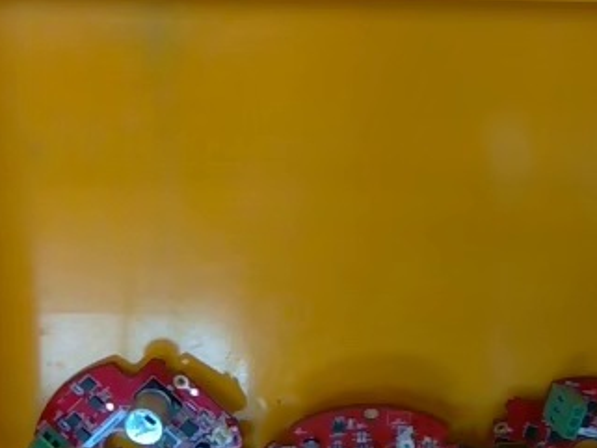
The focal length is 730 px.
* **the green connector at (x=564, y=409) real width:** 16mm.
